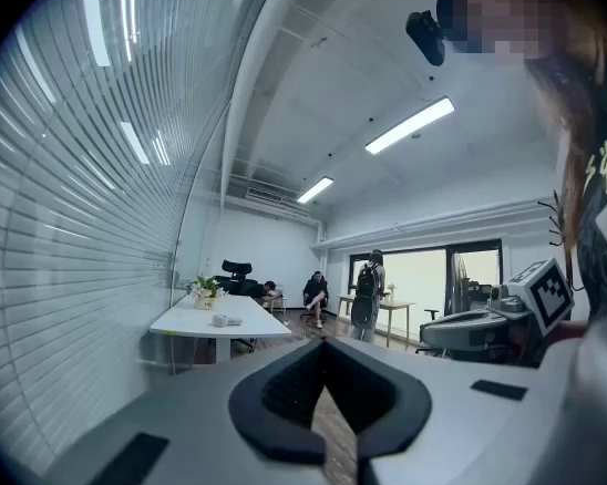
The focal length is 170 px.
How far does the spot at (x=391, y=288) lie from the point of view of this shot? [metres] ~2.708 m
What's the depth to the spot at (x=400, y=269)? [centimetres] ~321.9 cm
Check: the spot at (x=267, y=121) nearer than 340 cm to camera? yes
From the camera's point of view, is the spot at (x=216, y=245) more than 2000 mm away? yes
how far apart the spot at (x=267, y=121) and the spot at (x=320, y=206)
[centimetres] ~304.8 cm
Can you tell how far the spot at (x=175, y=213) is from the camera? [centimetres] ~79.4 cm
